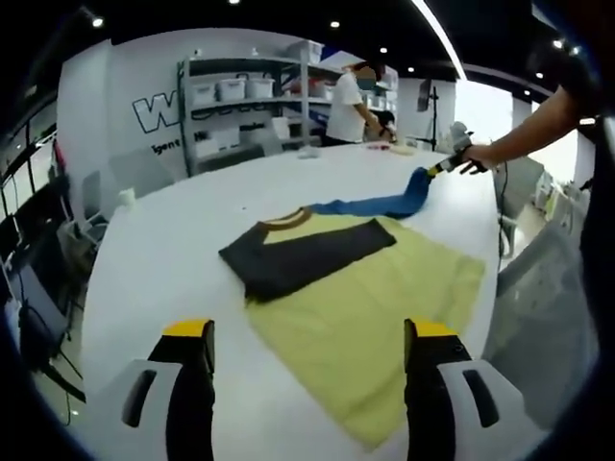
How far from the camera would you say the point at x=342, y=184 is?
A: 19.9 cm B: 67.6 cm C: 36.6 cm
B

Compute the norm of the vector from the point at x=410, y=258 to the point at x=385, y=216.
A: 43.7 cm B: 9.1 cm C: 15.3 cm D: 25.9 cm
C

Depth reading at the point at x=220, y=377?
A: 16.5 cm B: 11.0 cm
A

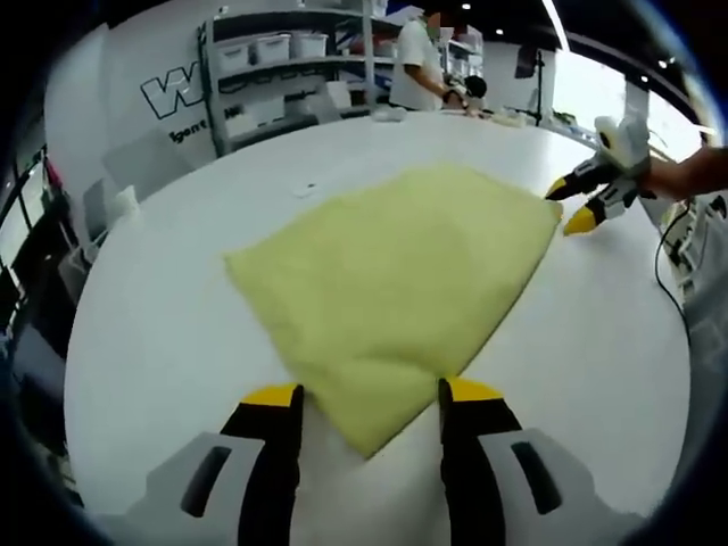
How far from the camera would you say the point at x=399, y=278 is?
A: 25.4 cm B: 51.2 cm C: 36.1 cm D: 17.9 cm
D

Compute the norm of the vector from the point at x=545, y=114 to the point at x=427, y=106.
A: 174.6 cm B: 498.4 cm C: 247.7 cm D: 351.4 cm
C

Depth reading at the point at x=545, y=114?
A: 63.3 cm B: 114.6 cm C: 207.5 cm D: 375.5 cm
C

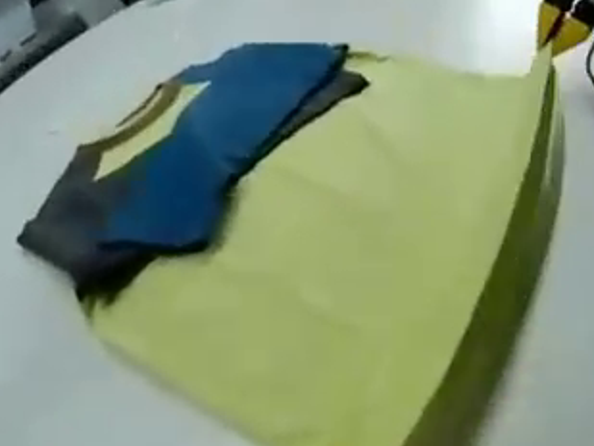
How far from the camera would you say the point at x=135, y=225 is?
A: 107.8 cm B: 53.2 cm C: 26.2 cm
C

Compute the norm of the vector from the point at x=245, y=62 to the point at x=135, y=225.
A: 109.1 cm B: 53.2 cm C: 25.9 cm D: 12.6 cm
C

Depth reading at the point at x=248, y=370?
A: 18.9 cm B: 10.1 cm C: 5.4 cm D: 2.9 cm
A

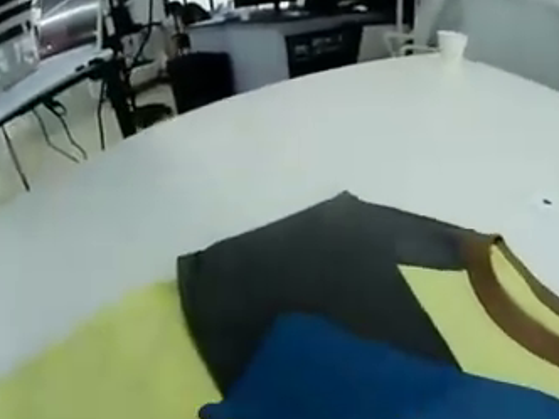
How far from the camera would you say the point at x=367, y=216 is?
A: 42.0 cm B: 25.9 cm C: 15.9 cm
B

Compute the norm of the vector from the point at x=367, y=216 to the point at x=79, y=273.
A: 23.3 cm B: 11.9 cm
A

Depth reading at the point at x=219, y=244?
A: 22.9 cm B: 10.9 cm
A

